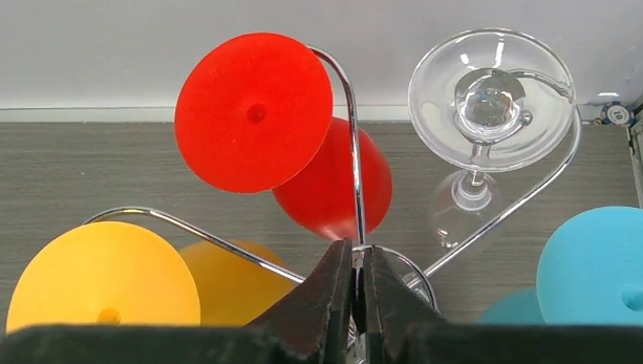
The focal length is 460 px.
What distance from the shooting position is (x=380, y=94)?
56.8 centimetres

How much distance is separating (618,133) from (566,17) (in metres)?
0.19

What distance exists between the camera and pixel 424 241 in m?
0.51

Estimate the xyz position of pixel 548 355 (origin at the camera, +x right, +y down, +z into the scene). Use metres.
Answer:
(0.017, 0.013, 0.031)

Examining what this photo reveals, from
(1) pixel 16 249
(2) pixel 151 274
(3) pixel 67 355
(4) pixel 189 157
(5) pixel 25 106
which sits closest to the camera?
(3) pixel 67 355

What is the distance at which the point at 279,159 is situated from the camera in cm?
19.4

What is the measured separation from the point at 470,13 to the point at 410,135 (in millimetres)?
171

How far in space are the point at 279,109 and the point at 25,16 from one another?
41.1cm

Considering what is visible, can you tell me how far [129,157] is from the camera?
0.60 meters

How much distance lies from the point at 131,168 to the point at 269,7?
280 millimetres

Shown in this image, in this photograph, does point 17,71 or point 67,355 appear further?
point 17,71

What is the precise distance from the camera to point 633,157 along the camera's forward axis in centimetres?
51.8

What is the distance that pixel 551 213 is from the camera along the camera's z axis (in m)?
0.51

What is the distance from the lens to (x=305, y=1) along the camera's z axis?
433 millimetres

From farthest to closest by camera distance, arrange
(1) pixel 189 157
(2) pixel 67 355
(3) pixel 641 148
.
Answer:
(3) pixel 641 148, (1) pixel 189 157, (2) pixel 67 355

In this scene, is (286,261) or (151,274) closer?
(151,274)

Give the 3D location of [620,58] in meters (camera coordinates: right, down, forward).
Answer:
(0.330, -0.137, 0.474)

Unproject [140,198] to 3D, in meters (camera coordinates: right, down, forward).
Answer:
(-0.219, 0.021, 0.574)

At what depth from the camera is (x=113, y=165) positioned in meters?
0.59

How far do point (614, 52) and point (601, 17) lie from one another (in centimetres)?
6.7

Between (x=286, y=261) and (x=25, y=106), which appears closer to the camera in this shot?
(x=286, y=261)

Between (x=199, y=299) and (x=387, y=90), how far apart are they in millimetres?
431

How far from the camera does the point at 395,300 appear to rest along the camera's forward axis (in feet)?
0.30
